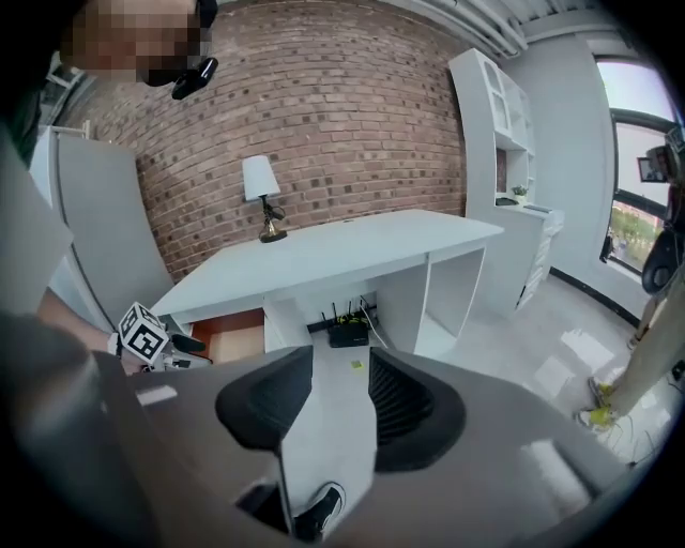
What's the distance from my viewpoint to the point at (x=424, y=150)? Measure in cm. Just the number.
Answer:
86.0
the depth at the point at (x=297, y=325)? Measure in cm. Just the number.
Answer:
75.7
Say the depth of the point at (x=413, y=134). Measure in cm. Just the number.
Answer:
80.2
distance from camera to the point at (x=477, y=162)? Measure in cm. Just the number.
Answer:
80.2
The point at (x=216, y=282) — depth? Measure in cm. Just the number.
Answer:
40.3
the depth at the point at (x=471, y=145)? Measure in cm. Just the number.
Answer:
78.6
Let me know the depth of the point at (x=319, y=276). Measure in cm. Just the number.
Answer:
34.6
